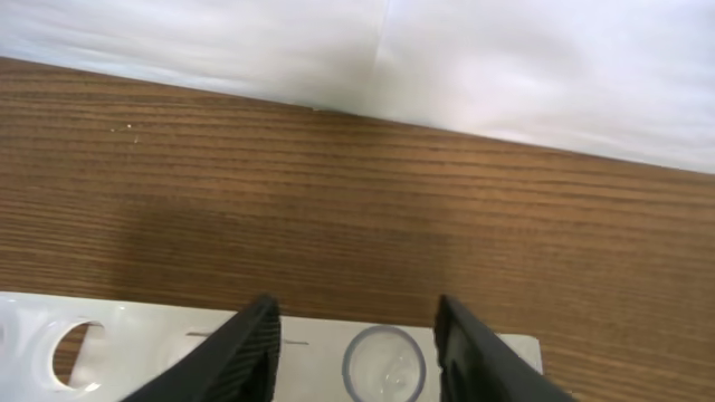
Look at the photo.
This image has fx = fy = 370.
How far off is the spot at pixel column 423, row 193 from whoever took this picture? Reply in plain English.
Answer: The range from the camera to the spot at pixel column 423, row 193 is 9.3 in.
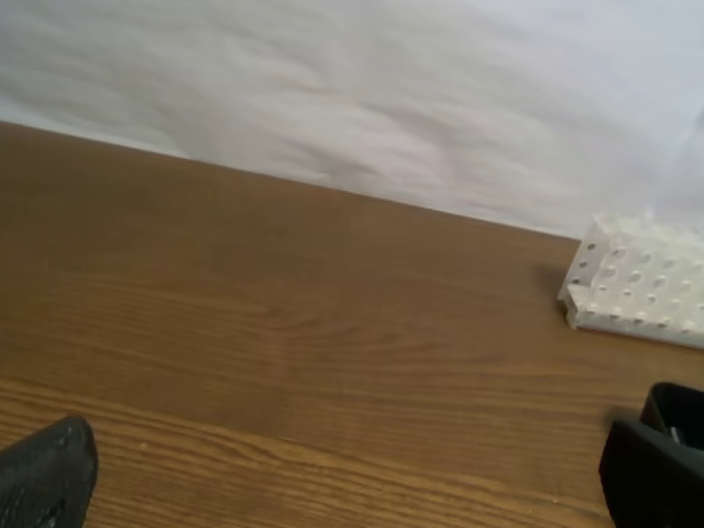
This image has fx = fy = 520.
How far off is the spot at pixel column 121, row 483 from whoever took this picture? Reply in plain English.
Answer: The range from the camera to the spot at pixel column 121, row 483 is 10.5 in.
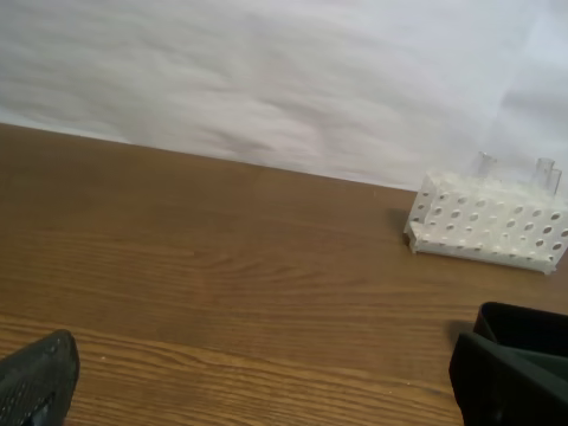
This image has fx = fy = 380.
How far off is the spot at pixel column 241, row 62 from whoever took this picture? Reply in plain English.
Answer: The range from the camera to the spot at pixel column 241, row 62 is 22.0 in.
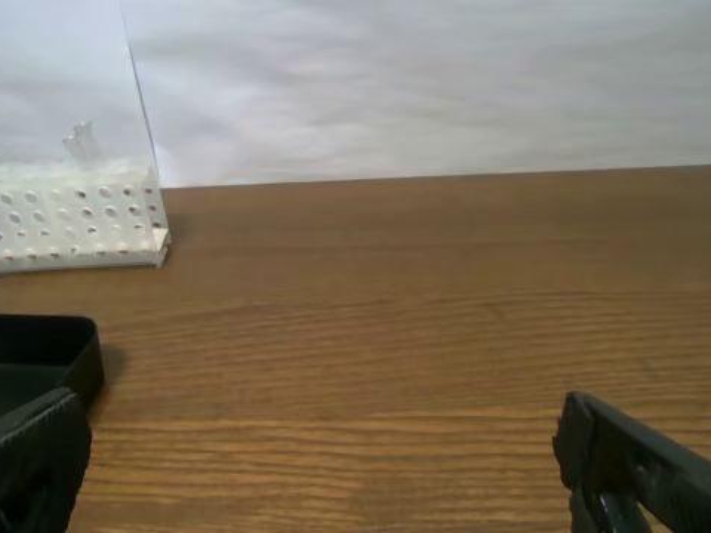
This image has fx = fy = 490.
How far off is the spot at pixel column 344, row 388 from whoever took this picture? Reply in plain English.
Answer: The range from the camera to the spot at pixel column 344, row 388 is 12.9 in.
